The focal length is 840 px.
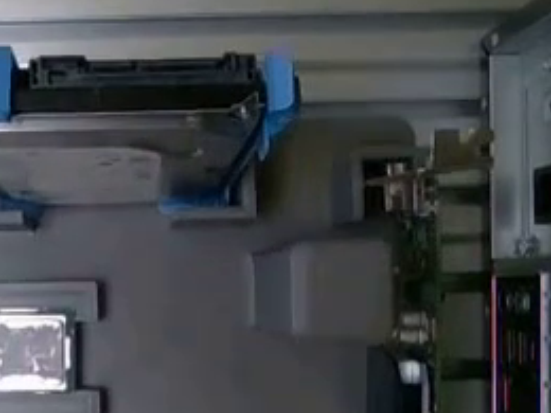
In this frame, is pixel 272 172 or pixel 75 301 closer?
pixel 75 301

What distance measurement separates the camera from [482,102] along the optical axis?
15.74 inches

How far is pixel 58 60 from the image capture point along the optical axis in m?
0.223

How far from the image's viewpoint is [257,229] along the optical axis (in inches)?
14.79

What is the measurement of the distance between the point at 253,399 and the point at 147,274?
7.2 centimetres

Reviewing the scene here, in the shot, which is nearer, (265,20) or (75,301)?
(75,301)

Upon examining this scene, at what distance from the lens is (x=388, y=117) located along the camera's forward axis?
396mm

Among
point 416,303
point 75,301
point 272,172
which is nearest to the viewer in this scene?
point 416,303

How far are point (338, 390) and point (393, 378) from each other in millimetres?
69

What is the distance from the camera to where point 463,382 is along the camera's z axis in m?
0.393

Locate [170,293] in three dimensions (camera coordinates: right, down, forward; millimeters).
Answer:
(-46, 38, 366)

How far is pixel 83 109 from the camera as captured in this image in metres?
0.222

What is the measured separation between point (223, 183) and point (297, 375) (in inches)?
3.94

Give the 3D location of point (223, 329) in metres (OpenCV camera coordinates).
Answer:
(-0.023, 0.054, 0.368)

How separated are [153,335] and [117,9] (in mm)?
148

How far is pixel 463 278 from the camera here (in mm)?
398

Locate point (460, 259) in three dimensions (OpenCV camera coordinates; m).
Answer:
(0.082, 0.025, 0.398)

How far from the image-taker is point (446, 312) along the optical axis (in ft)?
1.295

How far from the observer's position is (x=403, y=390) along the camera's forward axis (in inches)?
11.98

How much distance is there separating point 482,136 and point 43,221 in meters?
0.187

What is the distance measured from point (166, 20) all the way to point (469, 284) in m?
0.182

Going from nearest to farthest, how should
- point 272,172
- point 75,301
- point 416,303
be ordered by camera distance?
1. point 416,303
2. point 75,301
3. point 272,172

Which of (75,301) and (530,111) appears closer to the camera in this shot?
(75,301)
